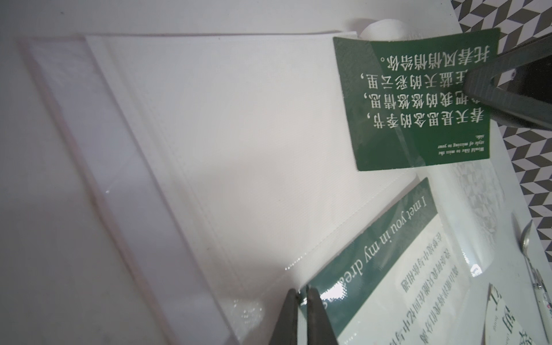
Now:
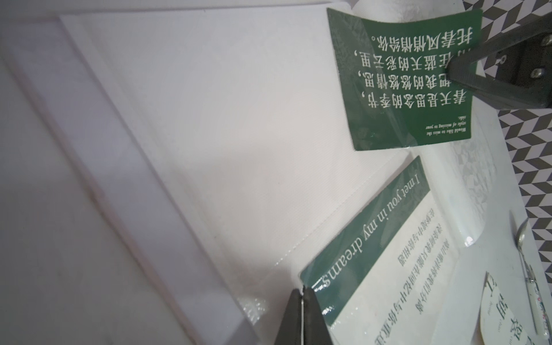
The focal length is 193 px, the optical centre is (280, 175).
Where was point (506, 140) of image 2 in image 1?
[503, 134]
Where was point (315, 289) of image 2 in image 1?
hidden
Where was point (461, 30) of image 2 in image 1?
moved
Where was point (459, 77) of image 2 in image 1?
moved
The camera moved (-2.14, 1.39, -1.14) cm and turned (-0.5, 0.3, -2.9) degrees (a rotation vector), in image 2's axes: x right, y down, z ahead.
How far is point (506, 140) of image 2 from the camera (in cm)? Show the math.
Match in image 1: (503, 134)
Lens distortion: small
Without the rotation = (503, 134) rotated by (0.5, -0.3, 2.9) degrees = (503, 144)
Shift in y = 144 − 140 = 4 px, too small to triangulate
Depth ≈ 46.5 cm
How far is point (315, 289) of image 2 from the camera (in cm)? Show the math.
Match in image 1: hidden, so can't triangulate
Depth ≈ 11.8 cm
